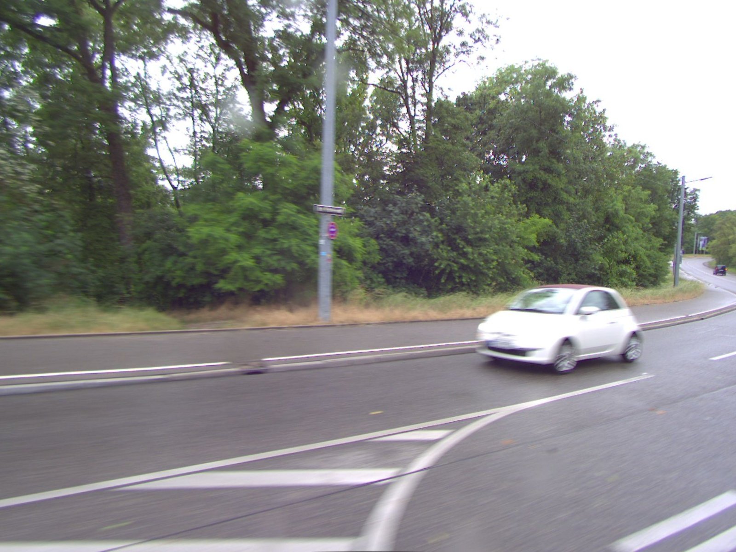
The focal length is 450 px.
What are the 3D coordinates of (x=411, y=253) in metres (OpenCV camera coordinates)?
(1.98, -0.98, 20.87)

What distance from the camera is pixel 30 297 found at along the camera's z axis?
12.2 meters

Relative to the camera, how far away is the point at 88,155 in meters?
19.5

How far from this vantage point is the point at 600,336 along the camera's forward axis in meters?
8.33

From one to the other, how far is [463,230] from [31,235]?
52.1 feet

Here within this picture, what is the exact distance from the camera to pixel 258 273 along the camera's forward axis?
524 inches

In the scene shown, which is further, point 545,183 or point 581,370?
point 545,183

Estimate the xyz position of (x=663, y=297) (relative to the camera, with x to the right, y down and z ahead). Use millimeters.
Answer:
(17105, 1186, 26084)

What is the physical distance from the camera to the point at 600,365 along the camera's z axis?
27.2 feet

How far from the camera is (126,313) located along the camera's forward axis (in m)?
11.5

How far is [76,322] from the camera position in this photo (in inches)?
370

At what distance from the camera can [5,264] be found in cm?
1059

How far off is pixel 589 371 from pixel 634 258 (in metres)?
28.4

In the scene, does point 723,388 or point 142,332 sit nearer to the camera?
point 723,388

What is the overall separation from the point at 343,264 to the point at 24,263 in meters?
8.80

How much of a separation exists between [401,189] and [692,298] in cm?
1917

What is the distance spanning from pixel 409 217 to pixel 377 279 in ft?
11.3

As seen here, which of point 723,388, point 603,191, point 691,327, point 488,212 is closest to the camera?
point 723,388

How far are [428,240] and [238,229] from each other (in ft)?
31.5

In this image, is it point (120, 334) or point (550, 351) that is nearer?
point (550, 351)

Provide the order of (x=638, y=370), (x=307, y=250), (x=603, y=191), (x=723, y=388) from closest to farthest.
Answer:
(x=723, y=388) < (x=638, y=370) < (x=307, y=250) < (x=603, y=191)

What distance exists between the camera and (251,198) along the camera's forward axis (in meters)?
12.7

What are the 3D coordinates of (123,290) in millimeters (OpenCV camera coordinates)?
(-9062, 499, 16859)
